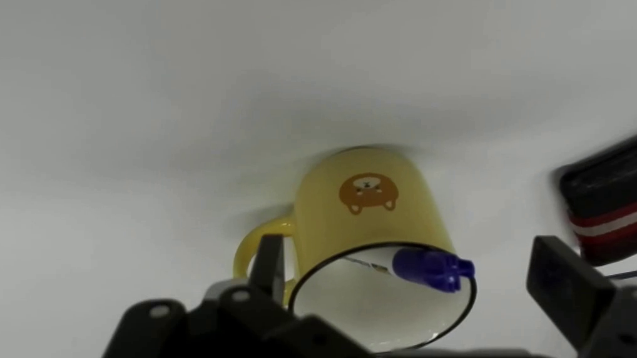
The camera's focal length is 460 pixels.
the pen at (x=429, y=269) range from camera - 19 centimetres
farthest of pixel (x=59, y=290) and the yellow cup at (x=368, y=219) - pixel (x=59, y=290)
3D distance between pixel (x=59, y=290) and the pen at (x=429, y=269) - 28 centimetres
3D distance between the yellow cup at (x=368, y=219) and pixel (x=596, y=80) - 15 centimetres
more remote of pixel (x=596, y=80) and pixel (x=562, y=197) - pixel (x=562, y=197)
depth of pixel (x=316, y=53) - 23 centimetres
